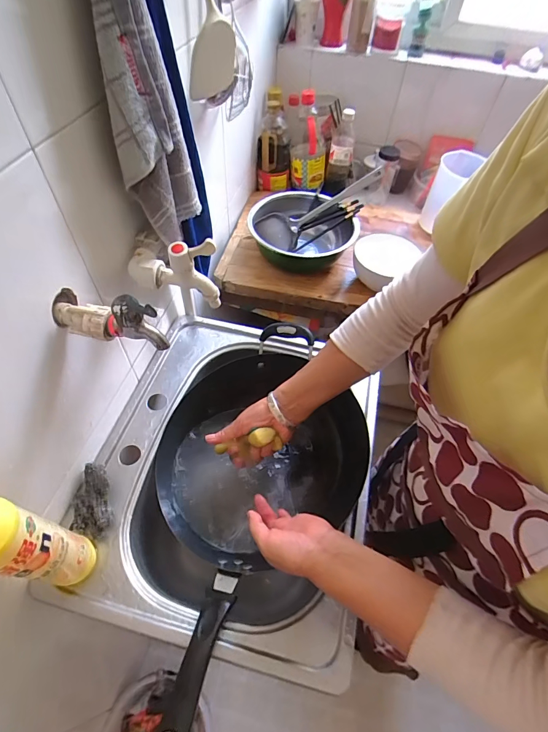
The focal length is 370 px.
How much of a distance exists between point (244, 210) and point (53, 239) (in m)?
0.73

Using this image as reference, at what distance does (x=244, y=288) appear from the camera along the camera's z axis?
0.85m

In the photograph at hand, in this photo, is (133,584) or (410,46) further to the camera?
(410,46)

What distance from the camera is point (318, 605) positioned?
0.46 metres

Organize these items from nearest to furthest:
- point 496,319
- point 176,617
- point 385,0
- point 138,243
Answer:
point 496,319
point 176,617
point 138,243
point 385,0

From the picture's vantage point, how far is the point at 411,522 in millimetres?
461

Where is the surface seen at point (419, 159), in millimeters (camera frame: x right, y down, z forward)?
(436, -619, 1098)

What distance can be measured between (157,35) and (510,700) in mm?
672

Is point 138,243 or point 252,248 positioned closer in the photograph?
point 138,243

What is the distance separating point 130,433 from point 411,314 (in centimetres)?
44.9

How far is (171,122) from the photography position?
423mm

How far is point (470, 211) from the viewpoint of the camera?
11.75 inches

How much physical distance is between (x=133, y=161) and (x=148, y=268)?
12.3 centimetres

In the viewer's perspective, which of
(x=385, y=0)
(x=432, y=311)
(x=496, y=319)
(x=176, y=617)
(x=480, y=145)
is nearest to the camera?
(x=496, y=319)

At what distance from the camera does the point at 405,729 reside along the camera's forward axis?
980mm

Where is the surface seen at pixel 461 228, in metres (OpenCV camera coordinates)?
(0.160, -0.117, 0.312)

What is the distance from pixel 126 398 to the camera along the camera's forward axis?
0.60 metres

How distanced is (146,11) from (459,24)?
100.2 centimetres

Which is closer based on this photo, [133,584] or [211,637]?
[211,637]

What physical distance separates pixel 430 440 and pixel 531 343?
0.13m

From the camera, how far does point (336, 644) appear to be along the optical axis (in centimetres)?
43.4

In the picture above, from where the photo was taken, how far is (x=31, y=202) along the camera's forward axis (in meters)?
0.35

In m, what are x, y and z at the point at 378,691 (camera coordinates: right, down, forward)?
(0.295, 0.920, 1.037)
